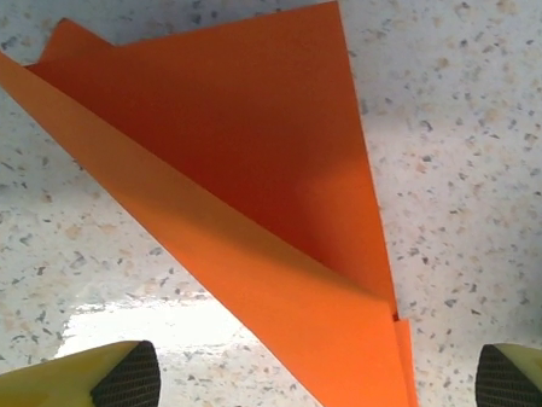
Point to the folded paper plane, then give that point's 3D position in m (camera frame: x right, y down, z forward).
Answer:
[250,169], at (-0.005, -0.009, 0.131)

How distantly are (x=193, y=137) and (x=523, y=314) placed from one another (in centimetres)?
13.9

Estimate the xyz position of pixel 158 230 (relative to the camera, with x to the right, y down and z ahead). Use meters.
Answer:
(-0.031, 0.007, 0.132)

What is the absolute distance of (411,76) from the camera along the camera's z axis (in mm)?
138

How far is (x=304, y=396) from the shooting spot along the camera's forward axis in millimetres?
165

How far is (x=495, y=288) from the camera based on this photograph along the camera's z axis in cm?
16.6

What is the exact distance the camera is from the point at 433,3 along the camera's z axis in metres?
0.133

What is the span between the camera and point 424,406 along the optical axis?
17.6 centimetres

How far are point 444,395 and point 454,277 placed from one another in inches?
1.97

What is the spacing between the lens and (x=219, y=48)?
0.122m

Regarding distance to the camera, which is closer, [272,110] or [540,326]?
[272,110]

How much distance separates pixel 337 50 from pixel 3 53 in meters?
0.084

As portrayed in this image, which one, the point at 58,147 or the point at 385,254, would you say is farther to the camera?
the point at 385,254

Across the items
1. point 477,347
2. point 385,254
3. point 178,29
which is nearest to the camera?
point 178,29

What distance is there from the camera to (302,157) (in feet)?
0.437

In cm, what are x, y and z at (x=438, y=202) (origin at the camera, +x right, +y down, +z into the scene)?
(5.6, 0.0, 15.2)

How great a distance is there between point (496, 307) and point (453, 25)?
0.102m

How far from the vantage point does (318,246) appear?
0.143 m
